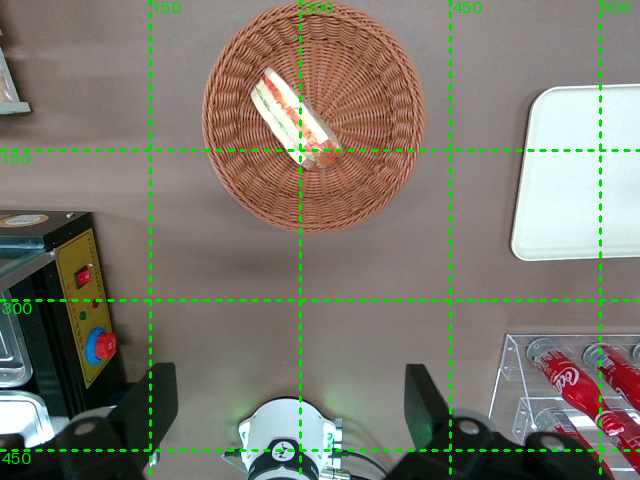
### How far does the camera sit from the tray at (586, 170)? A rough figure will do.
587 mm.

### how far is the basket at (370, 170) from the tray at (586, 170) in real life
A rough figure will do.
332 mm.

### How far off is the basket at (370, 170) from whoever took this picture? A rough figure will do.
574 mm.

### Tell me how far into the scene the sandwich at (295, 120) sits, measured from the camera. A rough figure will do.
463 mm.

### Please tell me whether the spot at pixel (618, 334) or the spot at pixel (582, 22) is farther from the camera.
The spot at pixel (618, 334).

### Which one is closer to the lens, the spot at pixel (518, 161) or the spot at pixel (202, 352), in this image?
The spot at pixel (518, 161).

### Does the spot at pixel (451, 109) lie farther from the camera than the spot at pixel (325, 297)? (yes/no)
No.

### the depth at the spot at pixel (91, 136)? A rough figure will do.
566 mm.

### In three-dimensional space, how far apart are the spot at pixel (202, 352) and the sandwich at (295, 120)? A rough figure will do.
458 mm.

